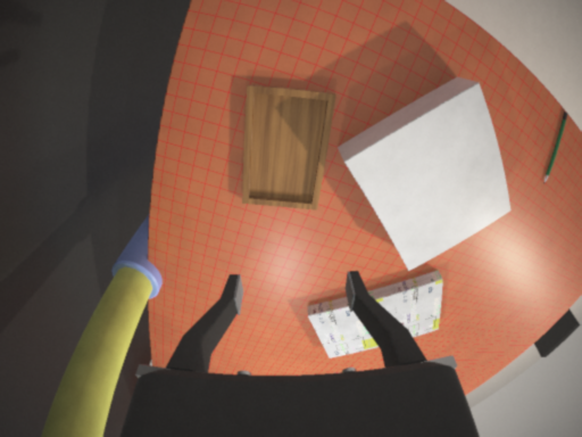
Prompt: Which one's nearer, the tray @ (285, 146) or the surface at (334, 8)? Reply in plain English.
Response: The surface at (334, 8) sits closer.

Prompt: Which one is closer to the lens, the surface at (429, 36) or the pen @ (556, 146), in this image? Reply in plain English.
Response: Should be the surface at (429, 36).

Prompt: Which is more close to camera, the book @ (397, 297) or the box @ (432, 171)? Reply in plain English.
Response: Should be the box.

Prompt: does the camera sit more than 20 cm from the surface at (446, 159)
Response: Yep

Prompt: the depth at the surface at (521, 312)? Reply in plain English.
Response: That's 52.1 cm.

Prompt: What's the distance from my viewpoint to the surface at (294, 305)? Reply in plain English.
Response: The surface at (294, 305) sits about 46.4 cm away.

